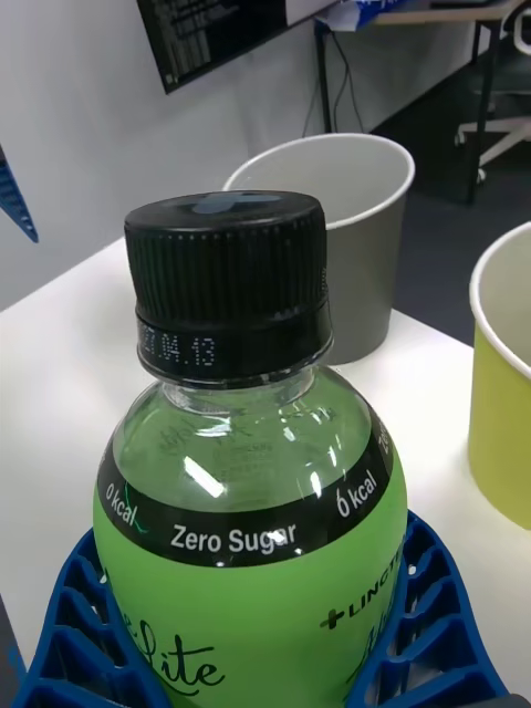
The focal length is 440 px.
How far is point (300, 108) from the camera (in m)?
2.235
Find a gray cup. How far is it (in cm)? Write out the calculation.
Position in the image: (362, 193)
Edge pixels: (298, 140), (392, 297)
Apparent size = sqrt((392 - 298)**2 + (297 - 140)**2) = 183 px
Real size ~ 22.7 cm
Distance = focal length * real size / apparent size = 440 * 22.7 / 183 = 54.6 cm
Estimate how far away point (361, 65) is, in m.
2.390
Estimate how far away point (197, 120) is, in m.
1.868
